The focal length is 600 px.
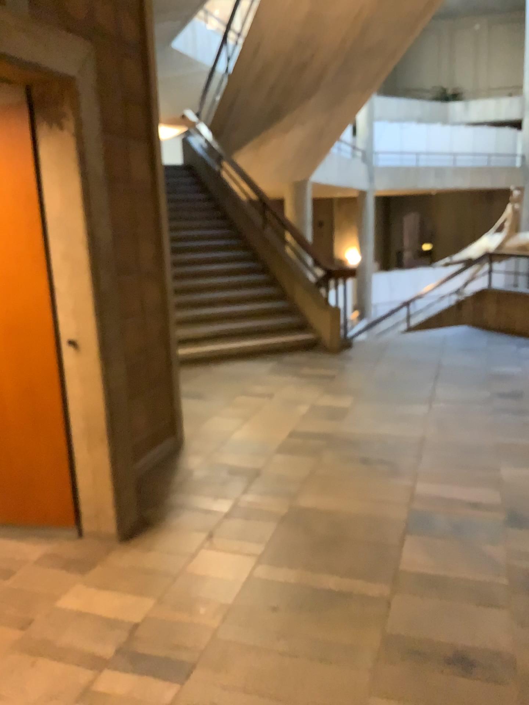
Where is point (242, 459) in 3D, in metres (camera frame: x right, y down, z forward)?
(-0.13, 0.73, 3.76)

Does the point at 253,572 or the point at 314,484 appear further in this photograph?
the point at 314,484

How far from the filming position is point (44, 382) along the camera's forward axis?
2785 millimetres

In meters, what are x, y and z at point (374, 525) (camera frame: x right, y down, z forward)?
(0.54, 0.88, 2.91)

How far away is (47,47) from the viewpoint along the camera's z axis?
2283 mm

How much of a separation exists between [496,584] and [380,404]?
231 centimetres

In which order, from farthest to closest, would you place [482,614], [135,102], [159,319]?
[159,319] > [135,102] > [482,614]

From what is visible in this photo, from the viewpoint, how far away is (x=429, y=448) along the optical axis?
3.79 metres

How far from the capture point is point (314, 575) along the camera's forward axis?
2535mm

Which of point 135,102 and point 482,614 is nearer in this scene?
point 482,614

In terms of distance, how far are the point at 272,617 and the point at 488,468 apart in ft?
5.81

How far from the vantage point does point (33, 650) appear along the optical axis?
2.17m

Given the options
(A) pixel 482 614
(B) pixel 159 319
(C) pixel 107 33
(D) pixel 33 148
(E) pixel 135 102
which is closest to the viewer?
(A) pixel 482 614

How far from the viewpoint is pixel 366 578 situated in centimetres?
250

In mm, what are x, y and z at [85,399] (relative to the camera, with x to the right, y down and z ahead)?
(-822, 252, 2760)

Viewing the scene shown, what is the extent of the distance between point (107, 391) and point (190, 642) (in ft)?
3.66

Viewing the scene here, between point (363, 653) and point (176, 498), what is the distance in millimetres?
1488

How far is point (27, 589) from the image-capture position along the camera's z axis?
100.0 inches

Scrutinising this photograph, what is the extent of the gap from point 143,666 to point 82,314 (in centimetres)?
145

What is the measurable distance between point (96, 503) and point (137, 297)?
1.29m

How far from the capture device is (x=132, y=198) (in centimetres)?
345

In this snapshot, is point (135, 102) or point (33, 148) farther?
point (135, 102)

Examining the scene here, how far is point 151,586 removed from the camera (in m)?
2.52
